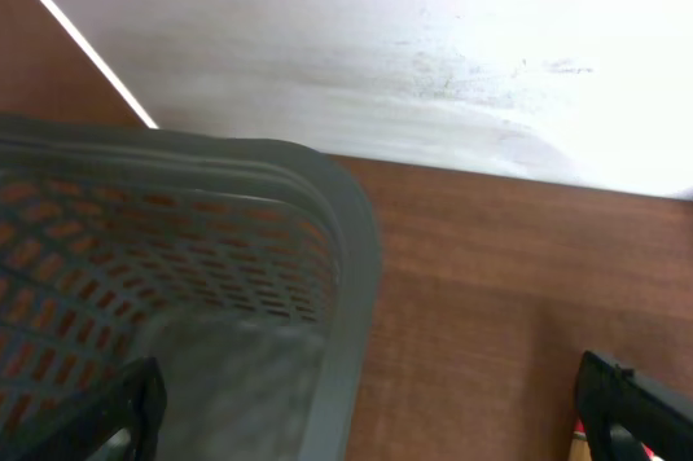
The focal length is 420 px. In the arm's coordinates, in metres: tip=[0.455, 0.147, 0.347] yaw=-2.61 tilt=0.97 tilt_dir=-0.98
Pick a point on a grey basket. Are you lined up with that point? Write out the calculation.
Grey basket: pixel (174, 246)
Spot straight below the gripper: (400, 444)
Error right in the picture: about -0.170 m
Error up in the picture: about 0.129 m
Picture right, in the arm's axes = (cos(yaw), sin(yaw)) = (cos(-2.61), sin(-2.61)) = (-0.862, -0.507)
Picture up, in the arm's axes = (-sin(yaw), cos(yaw)) = (0.507, -0.862)
Move = error right * picture right + error up * picture up = -0.170 * (-0.862, -0.507) + 0.129 * (0.507, -0.862) = (0.212, -0.025) m
New position = tip + move = (0.455, 0.147) + (0.212, -0.025) = (0.667, 0.122) m
Length of the move = sqrt(0.212^2 + (-0.025)^2) = 0.213 m
Lined up (within 0.02 m)? 0.213 >= 0.02, so no
